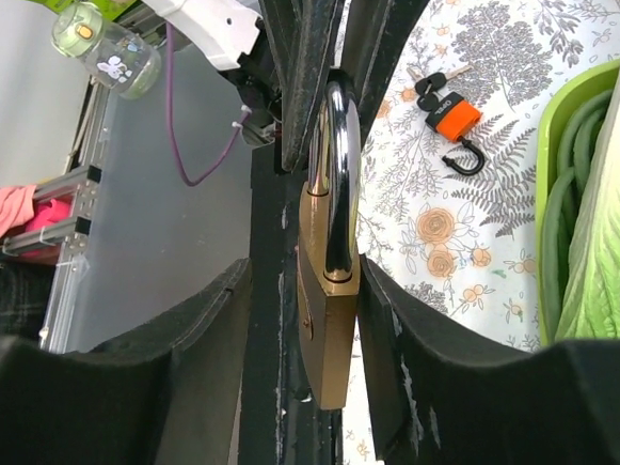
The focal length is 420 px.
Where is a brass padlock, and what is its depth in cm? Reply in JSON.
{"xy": [327, 243], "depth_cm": 11.1}
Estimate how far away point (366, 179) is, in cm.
50.5
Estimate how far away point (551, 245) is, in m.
0.298
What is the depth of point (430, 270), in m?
0.430
